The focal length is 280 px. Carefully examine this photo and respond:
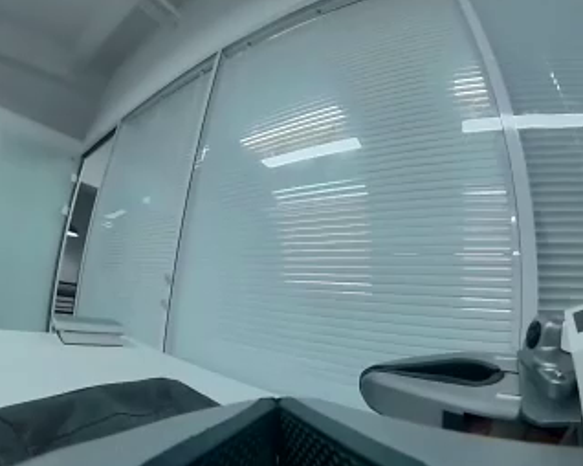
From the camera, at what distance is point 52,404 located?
0.697 feet

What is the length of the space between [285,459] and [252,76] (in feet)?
4.361

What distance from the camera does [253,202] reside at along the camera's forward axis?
3.017 feet

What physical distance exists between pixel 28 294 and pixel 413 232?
2975mm

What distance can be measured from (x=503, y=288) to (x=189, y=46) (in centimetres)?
207.3

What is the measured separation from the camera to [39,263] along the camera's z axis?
1974 millimetres

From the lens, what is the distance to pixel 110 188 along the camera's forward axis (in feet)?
5.421

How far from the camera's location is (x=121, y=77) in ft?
7.674

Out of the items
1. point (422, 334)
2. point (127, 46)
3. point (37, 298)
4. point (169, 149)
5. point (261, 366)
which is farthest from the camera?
point (127, 46)

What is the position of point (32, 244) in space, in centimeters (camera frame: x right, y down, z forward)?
(-236.6, 4.6, 193.7)

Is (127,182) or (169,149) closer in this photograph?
(169,149)

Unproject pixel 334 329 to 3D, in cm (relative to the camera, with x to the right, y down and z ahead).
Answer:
(11.1, 24.1, 66.5)

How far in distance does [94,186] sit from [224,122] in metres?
2.081

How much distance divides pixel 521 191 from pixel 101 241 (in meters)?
1.974

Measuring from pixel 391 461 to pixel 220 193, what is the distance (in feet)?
3.367

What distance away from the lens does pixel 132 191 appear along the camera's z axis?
1.439 m

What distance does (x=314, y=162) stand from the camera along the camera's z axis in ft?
2.756

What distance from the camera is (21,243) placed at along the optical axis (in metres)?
1.852

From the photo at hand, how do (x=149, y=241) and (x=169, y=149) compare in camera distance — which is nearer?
(x=149, y=241)

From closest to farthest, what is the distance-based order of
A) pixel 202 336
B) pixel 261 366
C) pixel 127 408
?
pixel 127 408, pixel 261 366, pixel 202 336

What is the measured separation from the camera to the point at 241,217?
0.931 metres

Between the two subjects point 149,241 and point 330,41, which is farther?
point 149,241

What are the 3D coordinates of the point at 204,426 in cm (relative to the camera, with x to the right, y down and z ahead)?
(-2.8, 6.3, 7.5)
